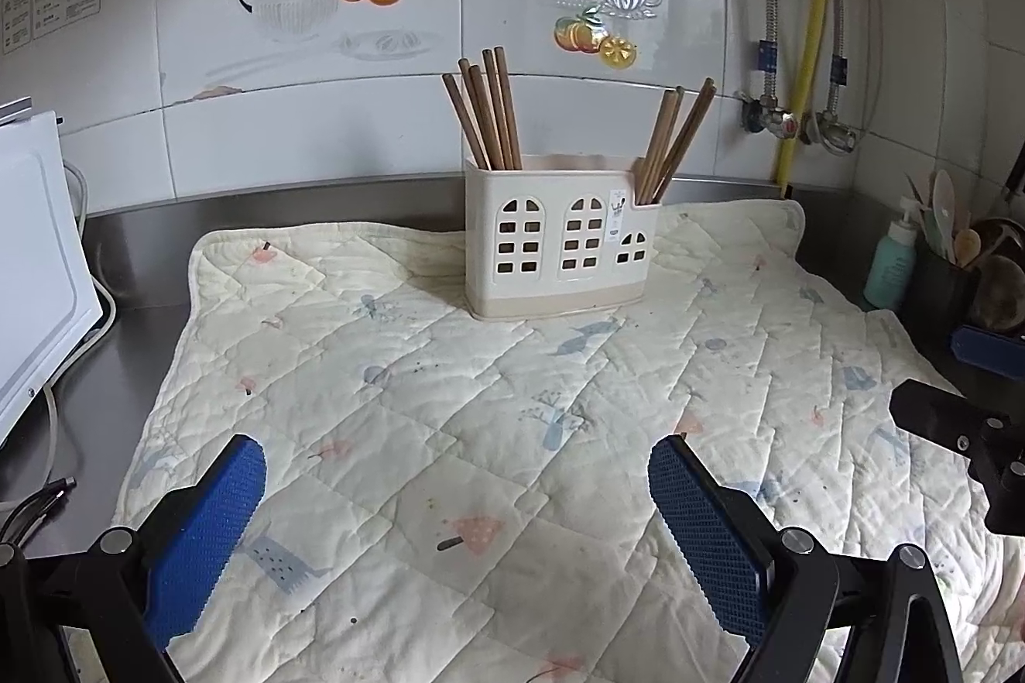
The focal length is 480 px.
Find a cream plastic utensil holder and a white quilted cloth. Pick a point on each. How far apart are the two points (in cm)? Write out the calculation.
Cream plastic utensil holder: at (557, 238), depth ~ 41.9 cm
White quilted cloth: at (458, 605), depth ~ 20.3 cm
Offset in the image plane ~ 22.7 cm
Depth offset = 41.9 - 20.3 = 21.6 cm
Distance = sqrt(offset in the image plane**2 + depth offset**2) = sqrt(22.7**2 + 21.6**2) = 31.3 cm
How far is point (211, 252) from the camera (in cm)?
46.4
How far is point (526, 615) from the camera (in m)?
0.20
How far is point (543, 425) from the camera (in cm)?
32.0
